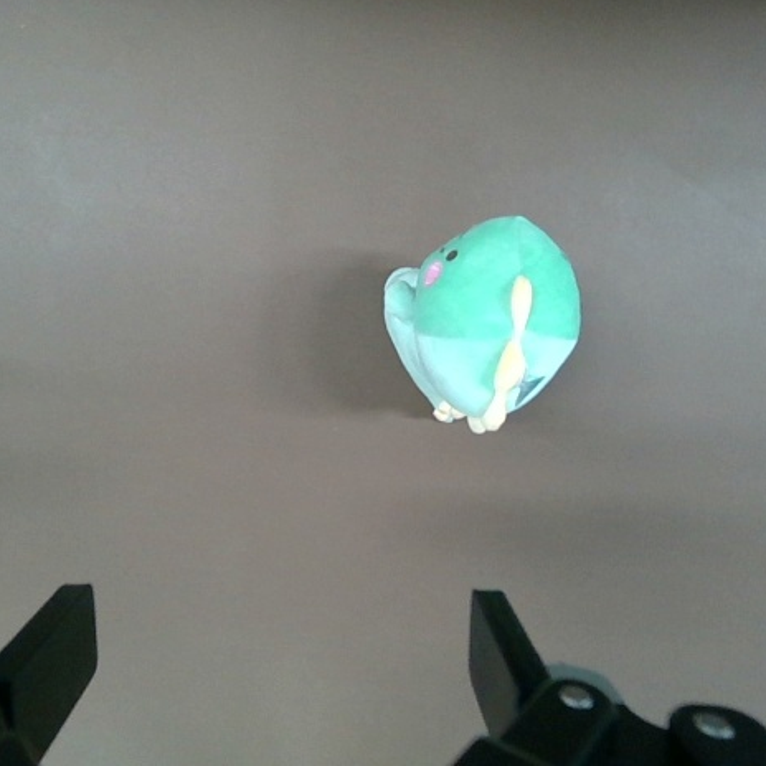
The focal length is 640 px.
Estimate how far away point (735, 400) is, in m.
0.56
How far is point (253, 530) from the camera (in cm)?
57.8
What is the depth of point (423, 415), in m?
0.56
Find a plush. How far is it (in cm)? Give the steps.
Location: (482, 321)
Opposite edges: (447, 244), (534, 397)
Apparent size = sqrt((534 - 447)^2 + (397 - 244)^2) = 176 px
Real size ≈ 10.9 cm
Distance = focal length * real size / apparent size = 640 * 10.9 / 176 = 39.6 cm
